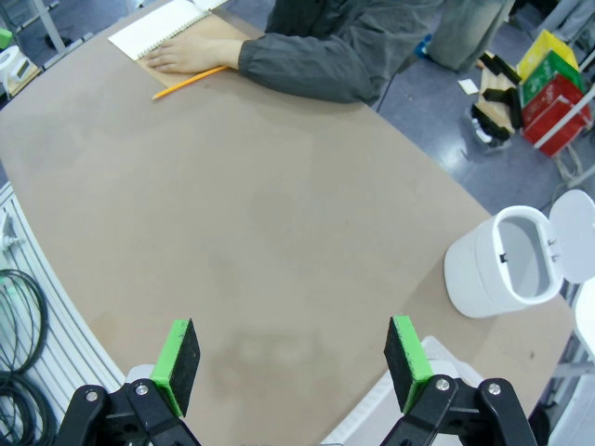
The image puts point (389, 54) at a depth of 492 millimetres.
The estimated depth of point (506, 90) from the camera is 1773 millimetres.
Point (178, 236) lies at roughly 470 millimetres from the camera.
The estimated depth of point (479, 247) from the camera is 397 millimetres.
Along the depth axis, point (475, 223) lies beyond point (240, 397) by 120 millimetres.
The straight-line distance between point (479, 247) and point (178, 236) is 415 millimetres.
